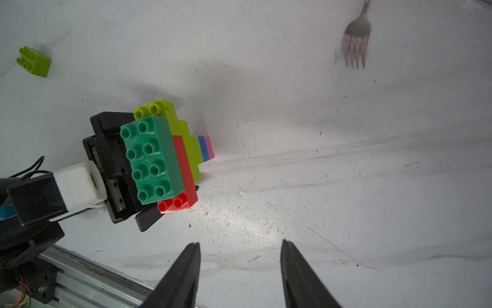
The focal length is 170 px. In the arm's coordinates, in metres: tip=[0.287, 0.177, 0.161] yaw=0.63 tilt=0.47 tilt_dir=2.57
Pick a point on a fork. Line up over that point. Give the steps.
Fork: at (356, 42)
Where the gripper would land: (259, 190)
Gap right in the image: about 0.114 m
Gap up in the image: about 0.173 m
Image right, in the arm's axes = (cos(yaw), sin(yaw)) = (cos(0.63), sin(0.63)) = (0.808, 0.589)
Image up, in the arm's axes = (-sin(yaw), cos(yaw)) = (-0.589, 0.808)
Move = gap right * image right + gap up * image up = 0.114 * (0.808, 0.589) + 0.173 * (-0.589, 0.808) = (-0.010, 0.207) m
New position = tip + move = (0.287, 0.177) + (-0.010, 0.207) = (0.277, 0.384) m
Distance to move = sqrt((-0.010)^2 + 0.207^2) = 0.207 m
Lined up before moving (within 0.02 m)? 0.207 >= 0.02, so no
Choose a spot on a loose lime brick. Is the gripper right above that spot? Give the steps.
Loose lime brick: at (36, 61)
Where the gripper would land: (259, 190)
Gap right in the image: about -0.366 m
Gap up in the image: about 0.186 m
Image right, in the arm's axes = (cos(yaw), sin(yaw)) = (cos(0.63), sin(0.63)) = (0.808, 0.589)
Image up, in the arm's axes = (-sin(yaw), cos(yaw)) = (-0.589, 0.808)
Move = gap right * image right + gap up * image up = -0.366 * (0.808, 0.589) + 0.186 * (-0.589, 0.808) = (-0.405, -0.065) m
New position = tip + move = (0.287, 0.177) + (-0.405, -0.065) = (-0.118, 0.112) m
Distance to move = sqrt((-0.405)^2 + (-0.065)^2) = 0.410 m
Lined up (within 0.02 m)? 0.410 >= 0.02, so no
